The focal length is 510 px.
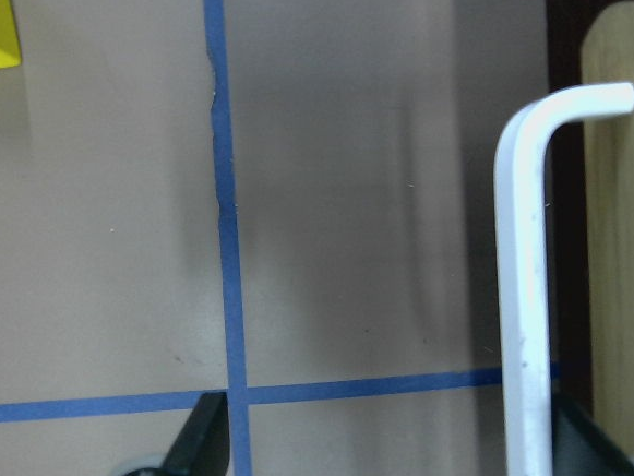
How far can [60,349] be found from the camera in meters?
0.270

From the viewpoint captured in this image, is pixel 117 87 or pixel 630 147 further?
pixel 117 87

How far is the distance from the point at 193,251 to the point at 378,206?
103mm

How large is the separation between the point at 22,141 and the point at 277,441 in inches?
8.20

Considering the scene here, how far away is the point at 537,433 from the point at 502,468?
0.185 m

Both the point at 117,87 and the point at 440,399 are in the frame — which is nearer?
the point at 117,87

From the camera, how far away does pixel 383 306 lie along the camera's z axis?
0.283 m

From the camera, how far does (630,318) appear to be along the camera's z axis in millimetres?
160

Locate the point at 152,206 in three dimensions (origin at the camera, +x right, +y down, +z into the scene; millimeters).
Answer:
(-87, -16, 269)

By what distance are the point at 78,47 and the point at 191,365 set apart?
0.174 m

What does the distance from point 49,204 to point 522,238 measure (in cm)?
23.1

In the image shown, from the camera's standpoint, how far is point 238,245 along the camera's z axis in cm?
27.4

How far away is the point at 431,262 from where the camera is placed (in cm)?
28.4

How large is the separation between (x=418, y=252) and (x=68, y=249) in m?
0.187

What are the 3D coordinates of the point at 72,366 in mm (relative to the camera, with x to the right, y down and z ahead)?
(-130, 68, 271)

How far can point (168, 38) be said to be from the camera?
263mm

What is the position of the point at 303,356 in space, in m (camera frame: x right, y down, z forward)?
(-0.007, 0.066, 0.281)

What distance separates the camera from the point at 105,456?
0.276m

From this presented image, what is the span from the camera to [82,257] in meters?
0.268

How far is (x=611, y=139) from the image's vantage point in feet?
0.536
